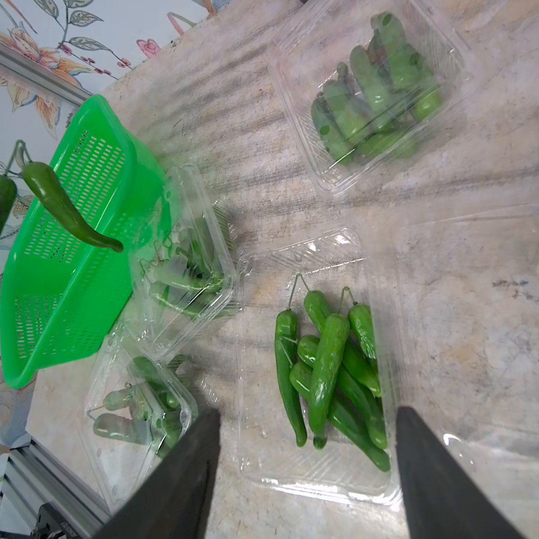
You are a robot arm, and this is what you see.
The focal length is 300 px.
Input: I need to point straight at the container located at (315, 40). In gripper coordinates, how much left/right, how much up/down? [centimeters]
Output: right by 0.7cm; up by 14.5cm
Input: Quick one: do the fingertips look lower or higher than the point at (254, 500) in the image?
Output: higher
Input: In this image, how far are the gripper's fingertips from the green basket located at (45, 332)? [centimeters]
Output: 43.9cm
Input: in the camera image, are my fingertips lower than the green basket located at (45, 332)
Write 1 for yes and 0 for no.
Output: 1
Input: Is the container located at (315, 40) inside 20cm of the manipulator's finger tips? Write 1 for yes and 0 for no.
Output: 0
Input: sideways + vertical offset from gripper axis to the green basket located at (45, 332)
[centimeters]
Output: left by 33.3cm; down by 16.1cm
